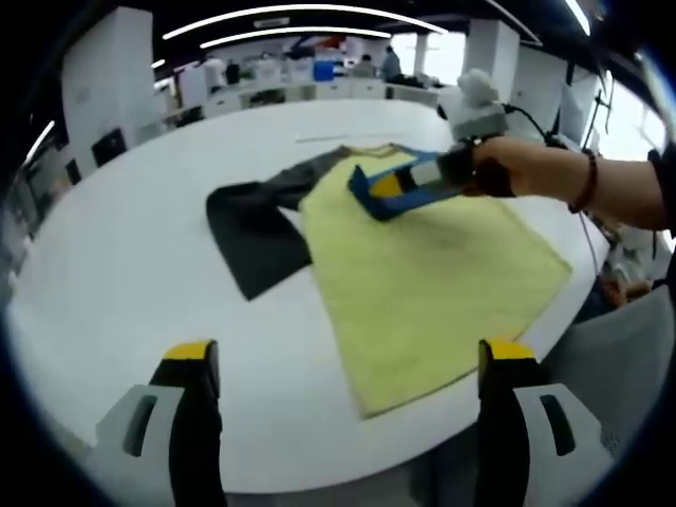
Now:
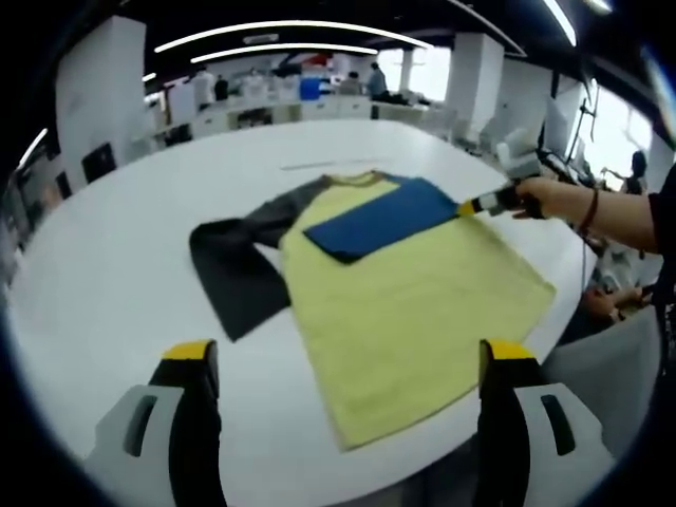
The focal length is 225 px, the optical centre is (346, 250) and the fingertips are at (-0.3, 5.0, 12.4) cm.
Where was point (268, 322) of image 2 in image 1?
[287, 281]
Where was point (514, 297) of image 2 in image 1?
[529, 270]
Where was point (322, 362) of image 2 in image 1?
[341, 323]
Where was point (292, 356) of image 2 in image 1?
[310, 315]
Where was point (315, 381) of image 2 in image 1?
[334, 342]
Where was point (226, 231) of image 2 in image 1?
[246, 193]
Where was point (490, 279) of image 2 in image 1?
[505, 250]
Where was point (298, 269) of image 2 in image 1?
[318, 231]
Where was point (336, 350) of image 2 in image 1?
[356, 309]
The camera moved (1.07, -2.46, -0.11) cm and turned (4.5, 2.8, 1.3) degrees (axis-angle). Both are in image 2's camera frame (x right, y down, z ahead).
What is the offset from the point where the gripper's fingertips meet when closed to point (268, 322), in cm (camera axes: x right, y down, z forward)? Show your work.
Match in image 1: (287, 281)
Lens distortion: too large to triangulate
Estimated depth ≈ 21.4 cm
Right of the camera ≈ -8.1 cm
Down from the camera ≈ 7.4 cm
From the fingertips = (right, down, depth) − fingertips = (-8.1, 7.4, 21.4) − (-0.3, 5.0, 12.4) = (-7.8, 2.4, 9.0) cm
Is that point where the fingertips would close? no
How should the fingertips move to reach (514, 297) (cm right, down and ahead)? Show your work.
Match in image 1: (529, 270)
Lens distortion: too large to triangulate
Estimated depth ≈ 24.4 cm
Right of the camera ≈ 23.4 cm
Down from the camera ≈ 6.5 cm
From the fingertips = (right, down, depth) − fingertips = (23.4, 6.5, 24.4) − (-0.3, 5.0, 12.4) = (23.7, 1.5, 12.0) cm
Is that point where the fingertips would close? no
